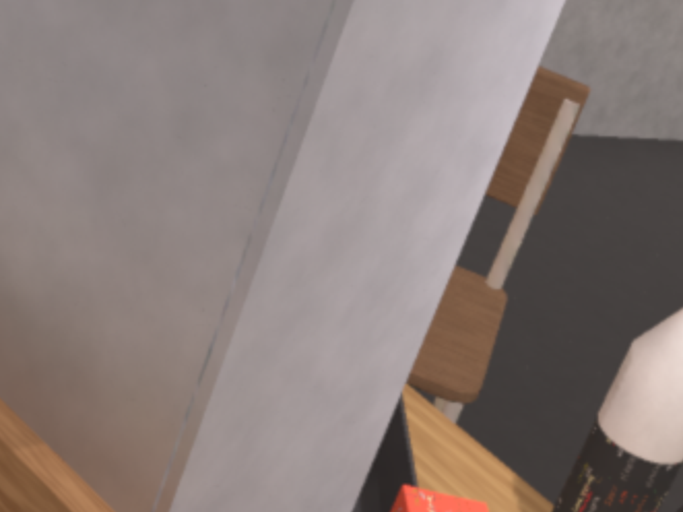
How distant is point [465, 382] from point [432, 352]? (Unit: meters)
My estimate is 0.08 metres.

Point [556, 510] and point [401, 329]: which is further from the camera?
The farther one is point [556, 510].

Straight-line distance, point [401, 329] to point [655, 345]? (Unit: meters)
approx 0.52 metres

